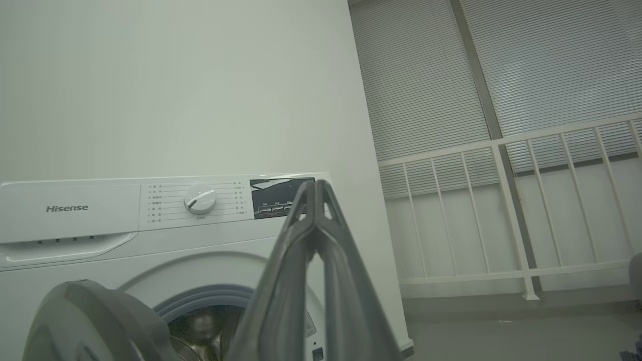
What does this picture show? A grey gripper is in front of a white front-loading washing machine by a plain wall, with a white railing and closed blinds to the right.
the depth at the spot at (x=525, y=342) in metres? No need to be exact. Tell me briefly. The spot at (x=525, y=342) sits 1.1 m from the camera.
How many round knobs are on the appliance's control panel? There is one round knob on the control panel.
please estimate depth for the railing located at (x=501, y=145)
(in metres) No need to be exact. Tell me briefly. The z-distance from the camera to the railing located at (x=501, y=145) is 1.5 m.
